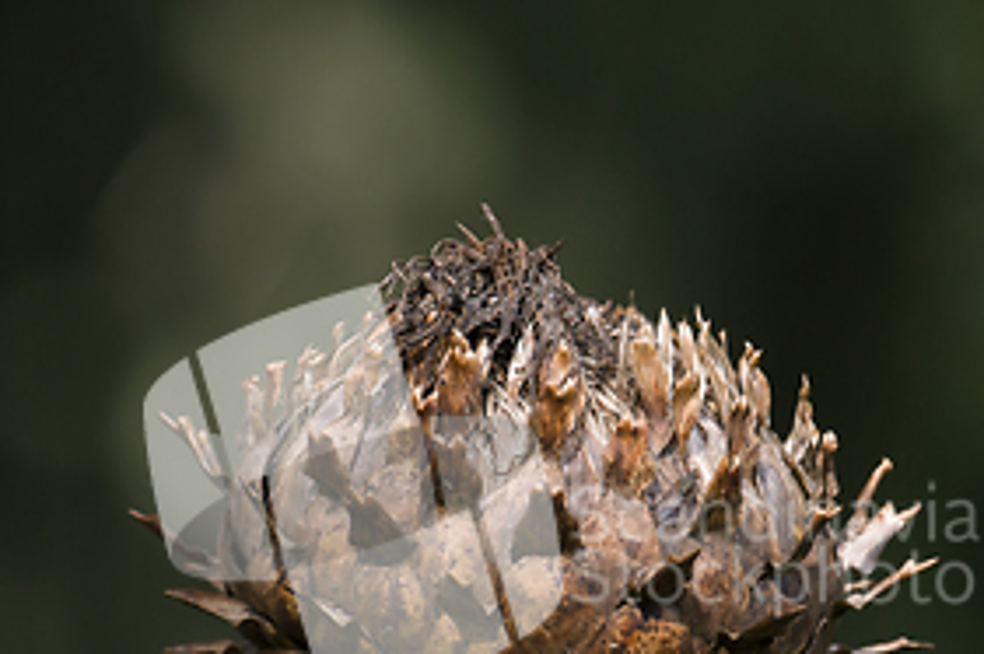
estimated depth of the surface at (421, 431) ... 26 cm.
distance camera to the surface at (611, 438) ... 25 cm.
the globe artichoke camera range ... 25 cm.
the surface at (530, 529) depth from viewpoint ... 25 cm.
